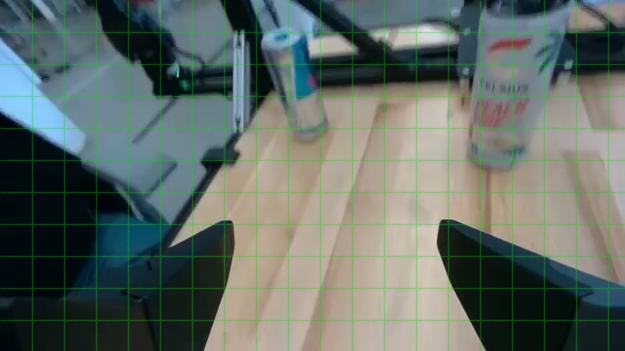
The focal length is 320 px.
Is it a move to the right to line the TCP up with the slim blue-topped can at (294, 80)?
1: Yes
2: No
2
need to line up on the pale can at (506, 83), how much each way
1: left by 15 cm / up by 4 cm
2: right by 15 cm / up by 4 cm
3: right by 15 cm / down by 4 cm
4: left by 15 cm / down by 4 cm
2
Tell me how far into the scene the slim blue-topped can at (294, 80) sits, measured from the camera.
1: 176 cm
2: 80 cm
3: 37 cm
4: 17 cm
3
